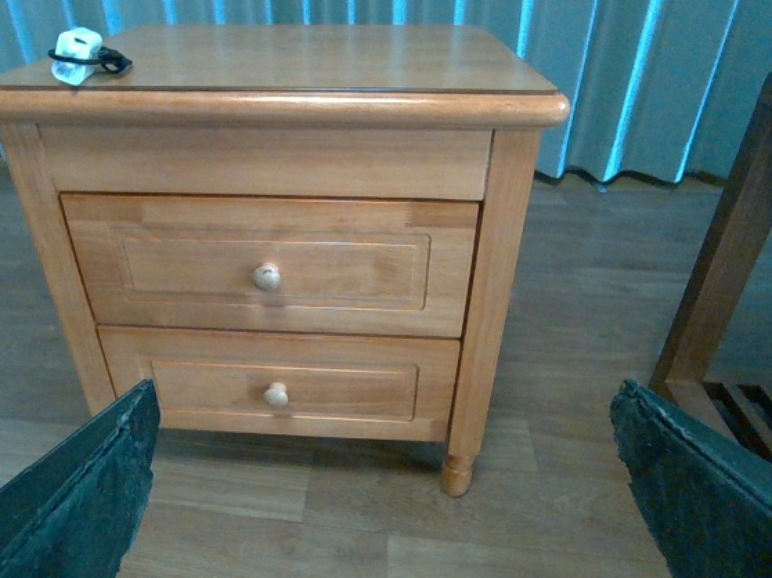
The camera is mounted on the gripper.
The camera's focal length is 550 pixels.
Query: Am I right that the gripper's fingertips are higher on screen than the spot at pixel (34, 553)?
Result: yes
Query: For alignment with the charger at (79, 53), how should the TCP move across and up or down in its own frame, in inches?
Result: 7.9 left and 0.1 up
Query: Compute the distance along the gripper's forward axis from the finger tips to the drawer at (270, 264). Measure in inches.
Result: 14.5
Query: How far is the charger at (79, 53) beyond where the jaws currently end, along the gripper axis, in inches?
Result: 14.4
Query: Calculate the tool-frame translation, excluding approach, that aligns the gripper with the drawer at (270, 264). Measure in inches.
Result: 2.6 left and 7.2 down
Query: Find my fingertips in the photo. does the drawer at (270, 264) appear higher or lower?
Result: higher
